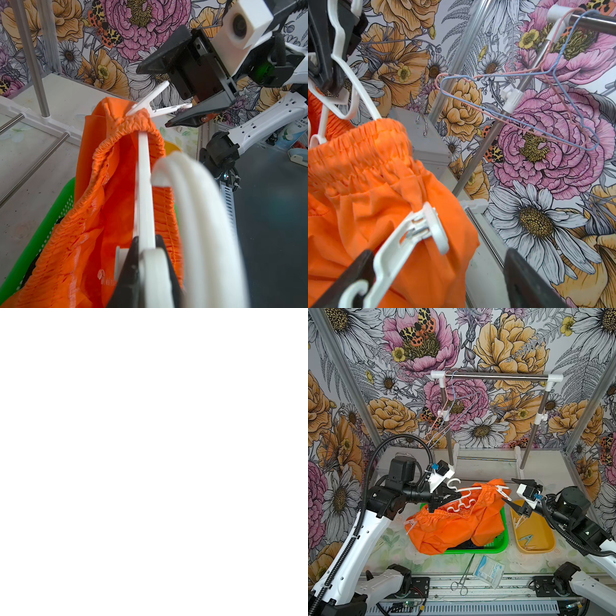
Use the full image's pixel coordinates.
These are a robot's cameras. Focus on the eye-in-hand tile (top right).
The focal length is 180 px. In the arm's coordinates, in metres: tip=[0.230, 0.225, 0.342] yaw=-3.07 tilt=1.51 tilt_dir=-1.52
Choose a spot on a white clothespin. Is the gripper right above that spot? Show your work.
White clothespin: at (408, 236)
Going straight down, the gripper lands at: (440, 256)
Error right in the picture: about -0.016 m
Error up in the picture: about 0.011 m
Picture right, in the arm's axes = (cos(yaw), sin(yaw)) = (cos(-3.07), sin(-3.07)) = (-0.997, -0.072)
Picture up, in the arm's axes = (-sin(yaw), cos(yaw)) = (0.072, -0.997)
Move = error right * picture right + error up * picture up = -0.016 * (-0.997, -0.072) + 0.011 * (0.072, -0.997) = (0.017, -0.010) m
New position = tip + move = (0.230, 0.225) + (0.017, -0.010) = (0.247, 0.215) m
Length of the move = sqrt(0.017^2 + (-0.010)^2) = 0.01972 m
Lined up (within 0.02 m)? 0.01972 < 0.02, so yes
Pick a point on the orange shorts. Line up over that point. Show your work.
Orange shorts: at (310, 208)
Going straight down, the gripper lands at: (440, 256)
Error right in the picture: about -0.106 m
Error up in the picture: about 0.089 m
Picture right, in the arm's axes = (cos(yaw), sin(yaw)) = (cos(-3.07), sin(-3.07)) = (-0.997, -0.072)
Picture up, in the arm's axes = (-sin(yaw), cos(yaw)) = (0.072, -0.997)
Move = error right * picture right + error up * picture up = -0.106 * (-0.997, -0.072) + 0.089 * (0.072, -0.997) = (0.112, -0.081) m
New position = tip + move = (0.230, 0.225) + (0.112, -0.081) = (0.342, 0.144) m
Length of the move = sqrt(0.112^2 + (-0.081)^2) = 0.138 m
Lined up to begin with (within 0.02 m)? 0.138 >= 0.02, so no
